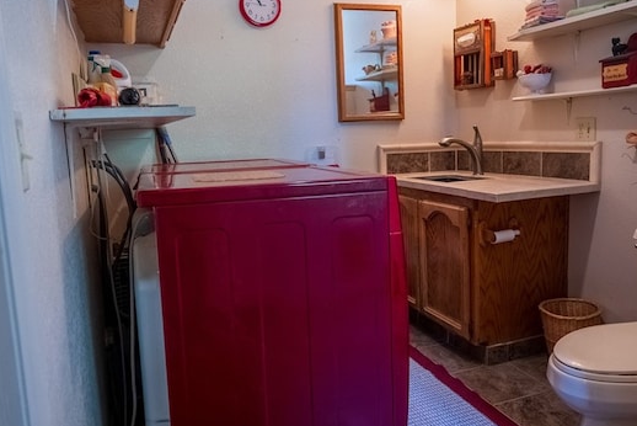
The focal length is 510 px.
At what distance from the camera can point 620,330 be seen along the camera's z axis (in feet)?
5.49

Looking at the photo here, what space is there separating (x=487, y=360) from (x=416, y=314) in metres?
0.59

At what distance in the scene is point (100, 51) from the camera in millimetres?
2559

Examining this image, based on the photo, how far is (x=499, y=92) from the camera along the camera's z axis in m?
2.84

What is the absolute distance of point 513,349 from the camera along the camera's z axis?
95.2 inches

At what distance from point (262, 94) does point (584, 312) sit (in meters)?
1.98

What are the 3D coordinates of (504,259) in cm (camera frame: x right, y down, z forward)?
(86, 21, 233)

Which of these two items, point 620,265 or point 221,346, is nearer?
point 221,346

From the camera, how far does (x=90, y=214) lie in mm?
1733

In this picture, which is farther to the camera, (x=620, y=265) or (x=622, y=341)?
(x=620, y=265)

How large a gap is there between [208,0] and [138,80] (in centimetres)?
57

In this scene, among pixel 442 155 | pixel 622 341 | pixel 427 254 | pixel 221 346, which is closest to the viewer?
pixel 221 346

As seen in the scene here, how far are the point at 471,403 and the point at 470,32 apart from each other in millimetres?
1990

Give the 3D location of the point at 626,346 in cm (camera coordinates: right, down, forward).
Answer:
(95, 41, 155)

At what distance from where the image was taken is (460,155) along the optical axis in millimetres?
3215

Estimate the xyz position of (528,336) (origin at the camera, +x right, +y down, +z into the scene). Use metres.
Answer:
(1.01, 0.60, 2.45)

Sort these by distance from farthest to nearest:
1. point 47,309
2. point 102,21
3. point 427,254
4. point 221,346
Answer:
point 427,254
point 102,21
point 221,346
point 47,309

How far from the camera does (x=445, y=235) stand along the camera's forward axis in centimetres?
247

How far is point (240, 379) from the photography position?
44.2 inches

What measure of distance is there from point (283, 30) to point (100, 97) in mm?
1694

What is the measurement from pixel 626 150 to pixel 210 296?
1.91 m

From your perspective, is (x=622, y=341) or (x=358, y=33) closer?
(x=622, y=341)

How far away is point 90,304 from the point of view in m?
1.48
